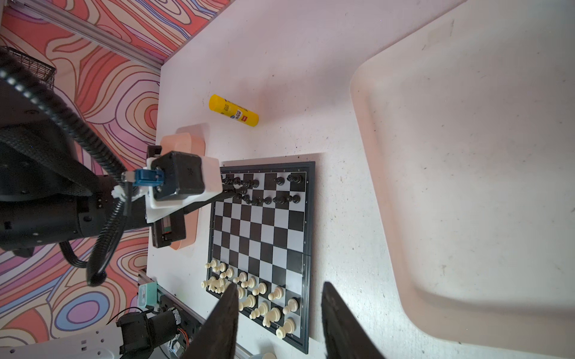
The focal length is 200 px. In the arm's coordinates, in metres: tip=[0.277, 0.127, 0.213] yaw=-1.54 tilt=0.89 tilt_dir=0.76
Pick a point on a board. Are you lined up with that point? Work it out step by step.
Board: at (260, 237)
Going straight down, the gripper lands at: (377, 242)
Gap right in the image ≈ -0.179 m
Gap up in the image ≈ -0.004 m
Image right, in the arm's axes = (cos(yaw), sin(yaw)) = (cos(-1.54), sin(-1.54)) = (0.031, -1.000)
Image up, in the arm's axes = (-sin(yaw), cos(yaw)) = (1.000, 0.031)
Move = gap right × image right + gap up × image up = -0.179 × (0.031, -1.000) + (-0.004) × (1.000, 0.031) = (-0.010, 0.179) m
Goal = tip + move = (0.277, 0.127) + (-0.010, 0.179) = (0.267, 0.306) m
Length of the move = √((-0.010)² + 0.179²) = 0.179 m
Lined up (within 0.02 m)? 0.179 ≥ 0.02, so no
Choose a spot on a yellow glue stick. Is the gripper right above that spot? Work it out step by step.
Yellow glue stick: at (220, 105)
Going straight down, the gripper lands at: (377, 242)
Gap right in the image ≈ -0.203 m
Gap up in the image ≈ 0.198 m
Image right, in the arm's axes = (cos(yaw), sin(yaw)) = (cos(-1.54), sin(-1.54)) = (0.031, -1.000)
Image up, in the arm's axes = (-sin(yaw), cos(yaw)) = (1.000, 0.031)
Move = gap right × image right + gap up × image up = -0.203 × (0.031, -1.000) + 0.198 × (1.000, 0.031) = (0.192, 0.209) m
Goal = tip + move = (0.277, 0.127) + (0.192, 0.209) = (0.469, 0.336) m
Length of the move = √(0.192² + 0.209²) = 0.284 m
Lined up (within 0.02 m)? 0.284 ≥ 0.02, so no
